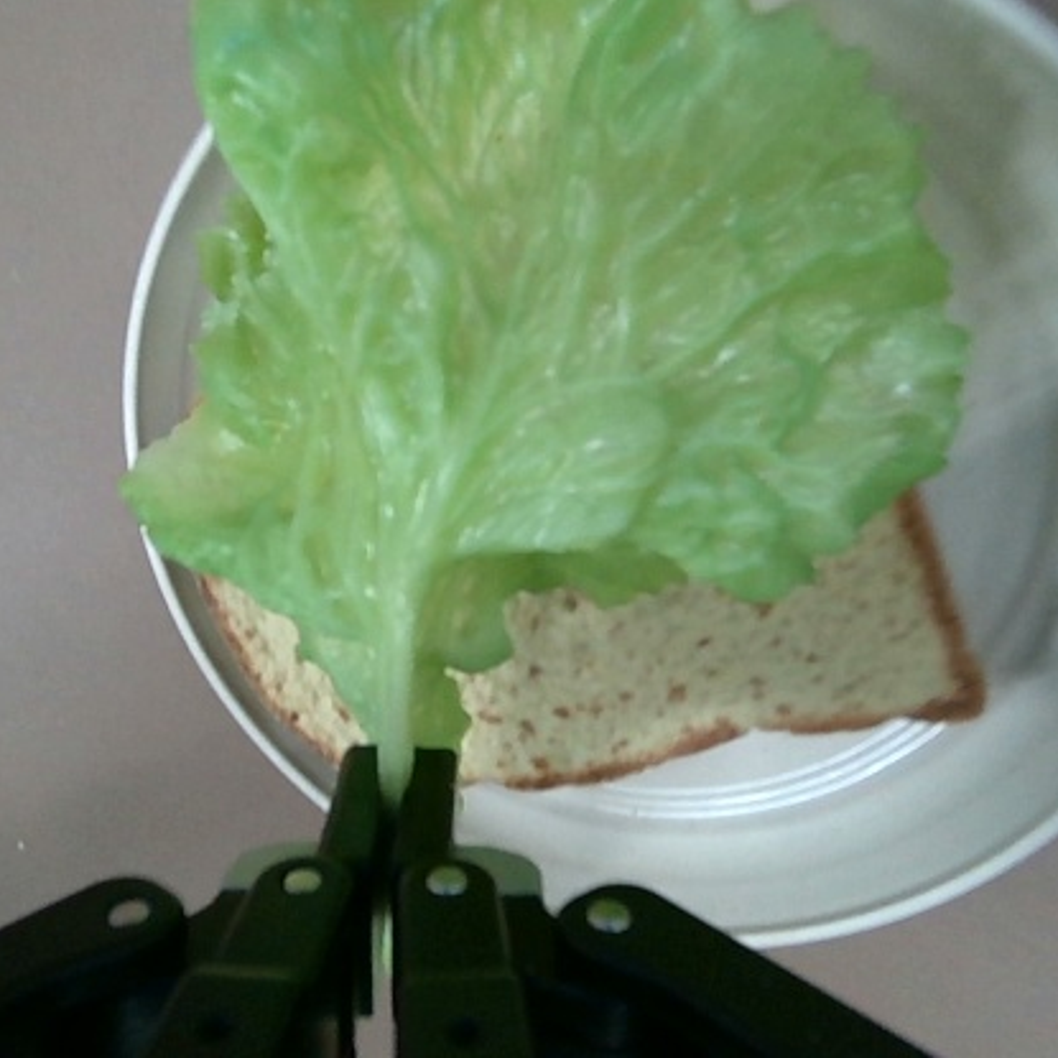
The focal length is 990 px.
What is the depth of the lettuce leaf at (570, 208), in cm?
13.1
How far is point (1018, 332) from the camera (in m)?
0.165
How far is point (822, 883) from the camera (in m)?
0.196
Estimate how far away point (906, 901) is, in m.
0.186
